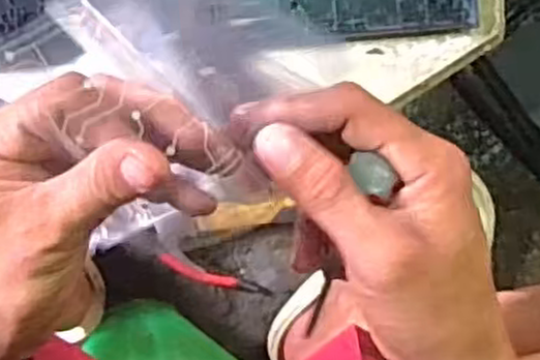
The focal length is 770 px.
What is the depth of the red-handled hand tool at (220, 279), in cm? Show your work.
Edges: (157, 257), (268, 296)
True span across the view ≈ 11.3 cm
Span in pixels = √((268 − 157)² + (296 − 257)²) = 118 px
Depth = focal length × true span ÷ span in pixels = 770 × 11.3 ÷ 118 = 73.7 cm
